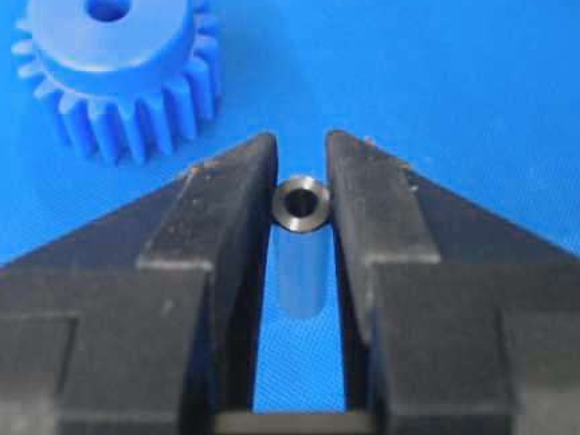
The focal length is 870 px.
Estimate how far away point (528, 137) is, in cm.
29.0
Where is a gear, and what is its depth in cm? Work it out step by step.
Location: (121, 67)
Opposite edges: (44, 102), (205, 0)
Size in the image = √((205 − 44)² + (102 − 0)²) = 191 px
Physical size ≈ 6.0 cm
Depth = focal length × physical size ÷ size in the image = 870 × 6.0 ÷ 191 = 27.3 cm
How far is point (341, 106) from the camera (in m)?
0.296
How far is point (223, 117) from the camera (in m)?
0.292
